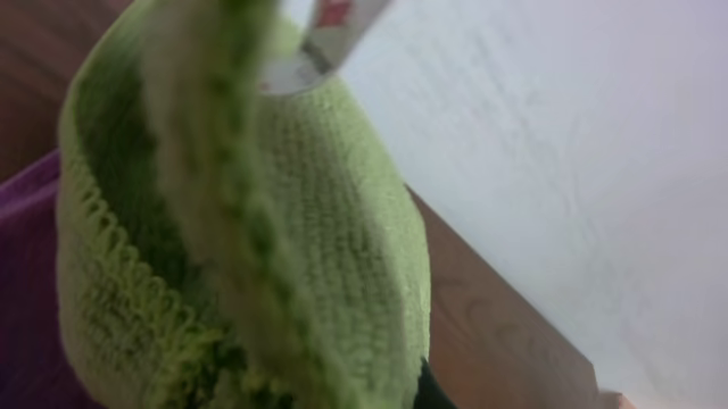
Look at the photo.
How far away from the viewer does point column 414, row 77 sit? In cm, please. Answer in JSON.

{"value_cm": 36.2}

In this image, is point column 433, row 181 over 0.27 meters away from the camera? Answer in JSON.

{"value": true}

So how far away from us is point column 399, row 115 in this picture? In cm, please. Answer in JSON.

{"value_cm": 39.9}

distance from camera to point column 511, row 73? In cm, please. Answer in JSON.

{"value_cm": 35.2}

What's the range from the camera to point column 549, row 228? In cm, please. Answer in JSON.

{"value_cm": 54.3}

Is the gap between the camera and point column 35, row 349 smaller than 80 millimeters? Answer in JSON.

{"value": false}

